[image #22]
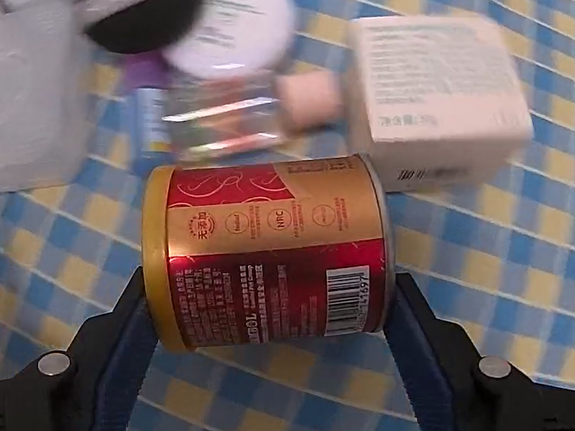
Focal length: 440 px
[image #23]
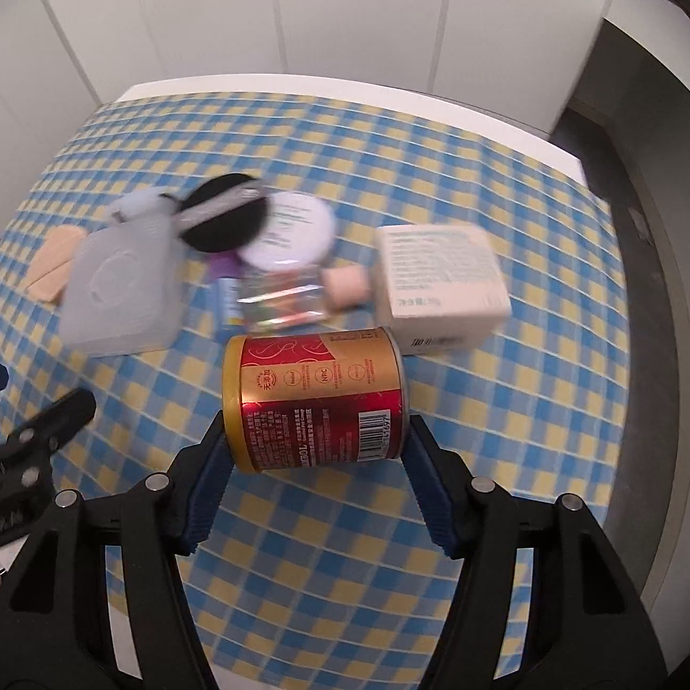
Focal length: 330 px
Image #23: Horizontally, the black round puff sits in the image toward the left.
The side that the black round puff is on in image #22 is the left.
